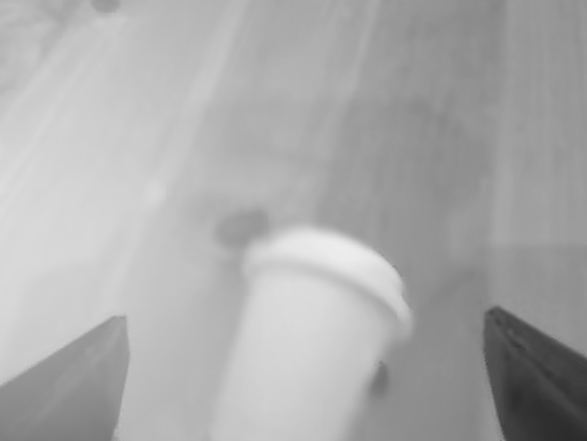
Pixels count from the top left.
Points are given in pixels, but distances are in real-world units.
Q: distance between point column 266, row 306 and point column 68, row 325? ~2.1 in
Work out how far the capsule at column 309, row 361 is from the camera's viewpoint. ~5.5 in
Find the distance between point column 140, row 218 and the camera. ~7.4 in
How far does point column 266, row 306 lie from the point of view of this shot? ~5.7 in
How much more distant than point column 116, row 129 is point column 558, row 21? ~1.9 in
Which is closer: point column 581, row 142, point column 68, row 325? point column 68, row 325
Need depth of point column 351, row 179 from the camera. ~7.9 in
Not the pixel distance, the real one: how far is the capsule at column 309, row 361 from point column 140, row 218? ~2.7 in
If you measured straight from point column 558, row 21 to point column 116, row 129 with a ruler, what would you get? ~6.2 in
